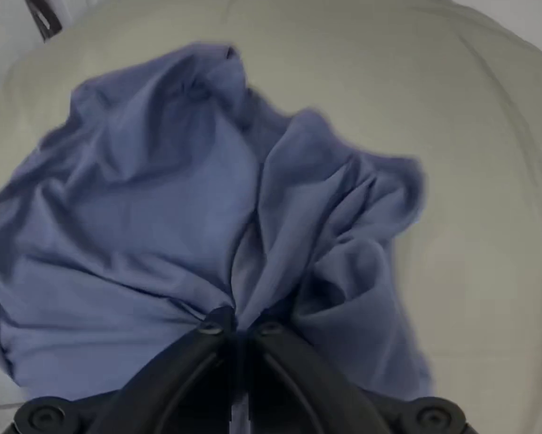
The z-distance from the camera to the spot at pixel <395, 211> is 17.0 centimeters.
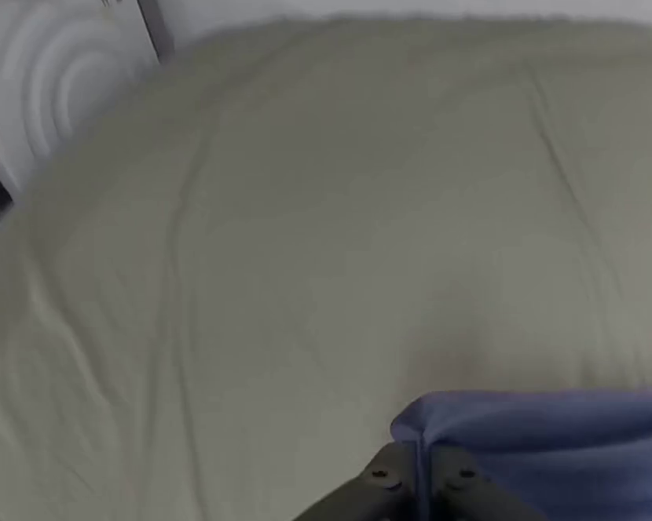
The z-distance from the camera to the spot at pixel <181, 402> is 39.0 centimeters.
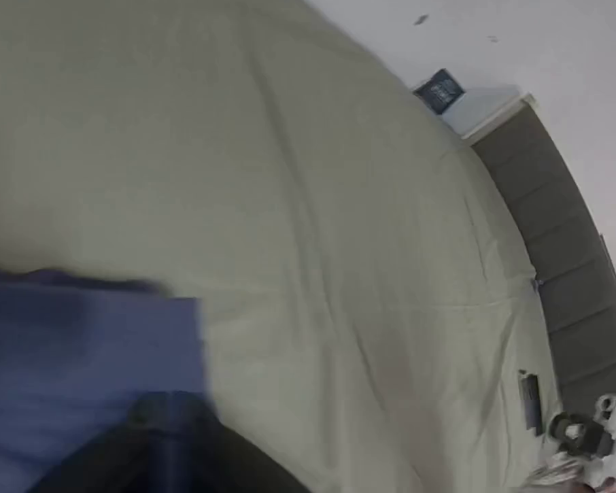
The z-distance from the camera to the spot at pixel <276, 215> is 40.0 centimeters.
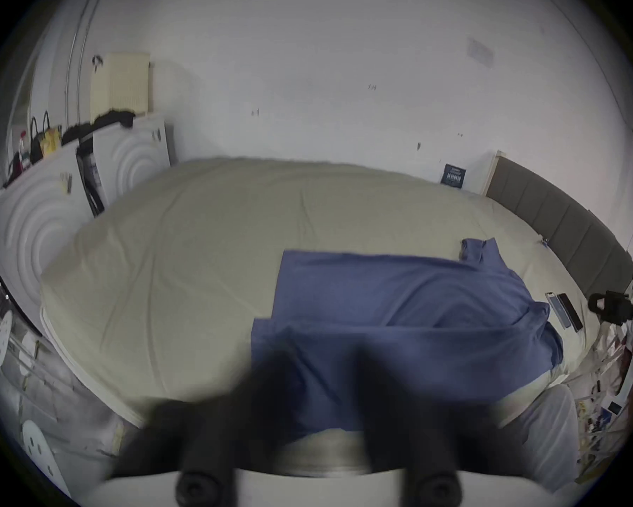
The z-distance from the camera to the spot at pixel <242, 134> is 101.9 centimeters.
